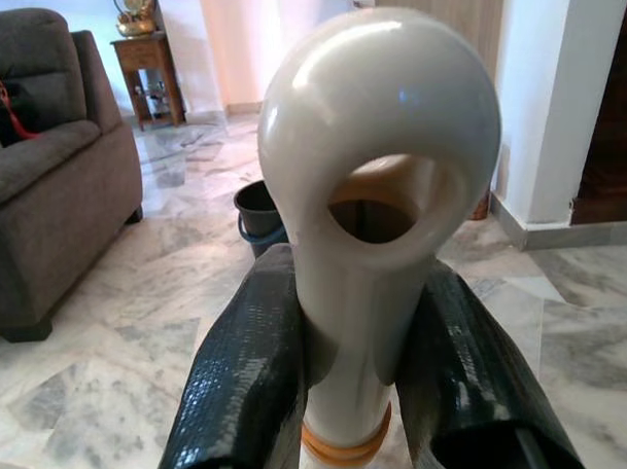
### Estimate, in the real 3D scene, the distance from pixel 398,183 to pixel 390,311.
2.0 centimeters

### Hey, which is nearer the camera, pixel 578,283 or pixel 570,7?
pixel 570,7

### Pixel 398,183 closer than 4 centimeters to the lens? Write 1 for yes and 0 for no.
0

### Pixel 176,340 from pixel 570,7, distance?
137.3 centimeters

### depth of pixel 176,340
121.2 centimeters

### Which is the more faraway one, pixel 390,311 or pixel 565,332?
pixel 565,332

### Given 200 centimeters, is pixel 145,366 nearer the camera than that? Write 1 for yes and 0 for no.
1

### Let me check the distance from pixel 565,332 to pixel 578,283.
24.0 centimeters

